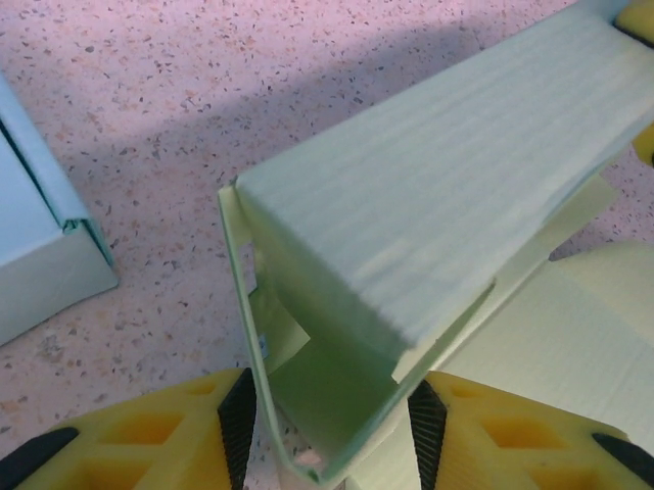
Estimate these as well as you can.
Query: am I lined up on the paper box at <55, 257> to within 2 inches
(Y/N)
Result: N
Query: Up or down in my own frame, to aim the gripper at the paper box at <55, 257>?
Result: up
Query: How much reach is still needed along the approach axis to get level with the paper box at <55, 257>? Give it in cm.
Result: around 2.5 centimeters
